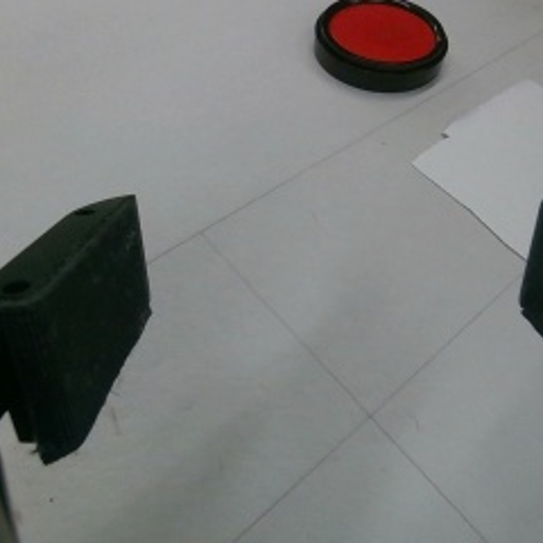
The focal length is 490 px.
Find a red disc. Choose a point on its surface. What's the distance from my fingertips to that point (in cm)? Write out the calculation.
Where the fingertips would meet: at (324, 250), depth ≈ 10.8 cm
Red disc: at (378, 30), depth ≈ 25.4 cm
Ahead = object depth - fingertip depth = 25.4 - 10.8 = 14.6 cm
Right of the fingertips ≈ 3.4 cm
Down from the fingertips ≈ -12.1 cm
Total distance = sqrt(ahead^2 + right^2 + down^2) = sqrt(14.6^2 + 3.4^2 + (-12.1)^2) = 19.3 cm
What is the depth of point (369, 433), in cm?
15.2
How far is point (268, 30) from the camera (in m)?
0.267
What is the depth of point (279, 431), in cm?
15.0
